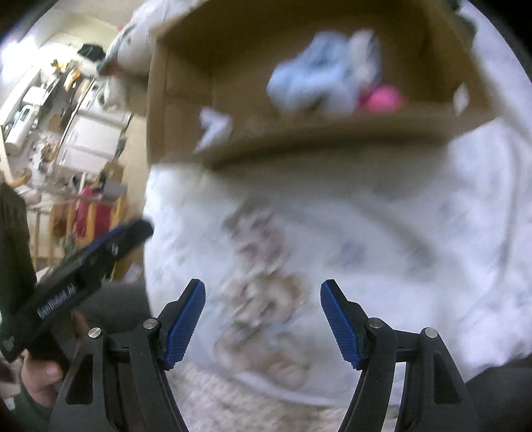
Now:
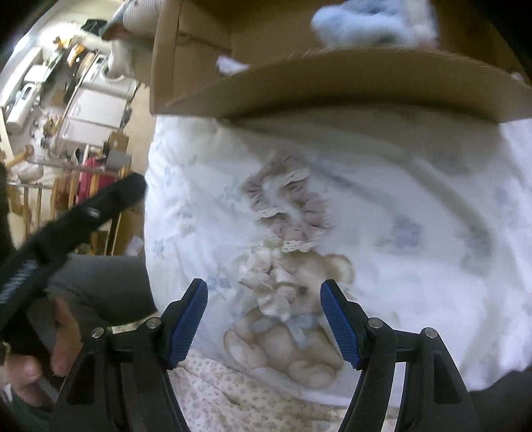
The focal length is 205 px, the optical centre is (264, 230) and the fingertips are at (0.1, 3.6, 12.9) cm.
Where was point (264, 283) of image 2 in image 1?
[238, 297]
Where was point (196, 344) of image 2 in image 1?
[192, 355]
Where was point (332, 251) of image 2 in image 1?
[291, 271]
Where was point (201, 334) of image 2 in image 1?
[196, 345]
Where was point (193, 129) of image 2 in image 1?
[182, 173]
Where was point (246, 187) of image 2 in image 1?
[226, 224]
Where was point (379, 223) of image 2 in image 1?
[329, 247]
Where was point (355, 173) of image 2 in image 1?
[309, 208]
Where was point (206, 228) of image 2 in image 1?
[196, 258]
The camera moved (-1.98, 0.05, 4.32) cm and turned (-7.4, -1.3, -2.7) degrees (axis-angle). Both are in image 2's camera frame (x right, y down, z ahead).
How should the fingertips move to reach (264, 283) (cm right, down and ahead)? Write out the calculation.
In image 1: (238, 297)
Lens distortion: small
With the camera's turn undone = (238, 297) rotated by (7.4, 1.3, 2.7) degrees = (241, 267)
Parallax in x = 241 - 264 = -23 px
Pixels from centre = 241 - 264 = -23 px
Depth = (focal length × move right - pixels from centre × move ahead) / parallax = (205 × (-1.98) - (-23) × 4.32) / (-23) = (-405.9 - (-99.36)) / (-23) = -306.54 / (-23) = 13.3 cm
Right of the camera = (x - centre x) × depth / focal length = (264 - 264) × 13.3 / 205 = 0.0 cm
Down from the camera = (y - centre y) × depth / focal length = (283 - 230) × 13.3 / 205 = 3.4 cm
Offset = (right, down, depth) - fingertips = (0.0, 3.4, 13.3) - (0.1, 3.6, 12.9) = (-0.1, -0.2, 0.4) cm
Between the fingers? yes
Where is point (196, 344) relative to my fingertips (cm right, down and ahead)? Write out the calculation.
In image 1: (192, 355)
Lens distortion: too large to triangulate
Depth by eye ≈ 21.5 cm
Right of the camera ≈ -8.4 cm
Down from the camera ≈ 14.2 cm
Offset = (right, down, depth) - fingertips = (-8.4, 14.2, 21.5) - (0.1, 3.6, 12.9) = (-8.5, 10.6, 8.6) cm
Between the fingers? no
